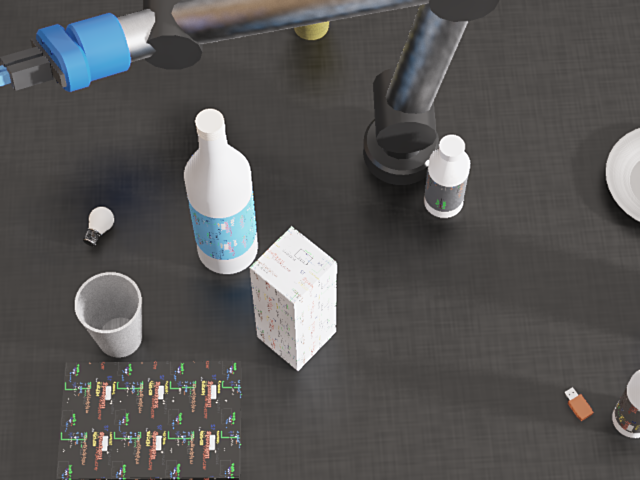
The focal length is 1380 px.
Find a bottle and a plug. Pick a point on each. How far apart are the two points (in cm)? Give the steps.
Bottle: at (220, 199), depth ≈ 155.8 cm
Plug: at (578, 404), depth ≈ 163.9 cm
Offset in the image plane ≈ 48.5 cm
Depth offset = 163.9 − 155.8 = 8.1 cm
Distance = √(offset in the image plane² + depth offset²) = √(48.5² + 8.1²) = 49.2 cm
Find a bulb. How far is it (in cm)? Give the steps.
Pixel: (98, 224)
Edge pixels: (89, 244), (106, 209)
Span in pixels = √((106 − 89)² + (244 − 209)²) = 39 px
Physical span ≈ 4.9 cm
Distance from the camera = focal length × physical span ÷ span in pixels = 1380 × 4.9 ÷ 39 = 173.4 cm
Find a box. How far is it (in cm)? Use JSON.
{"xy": [294, 297], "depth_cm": 149.7}
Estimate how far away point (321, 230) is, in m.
1.75
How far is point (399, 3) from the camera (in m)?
1.50
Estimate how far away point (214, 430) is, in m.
1.61
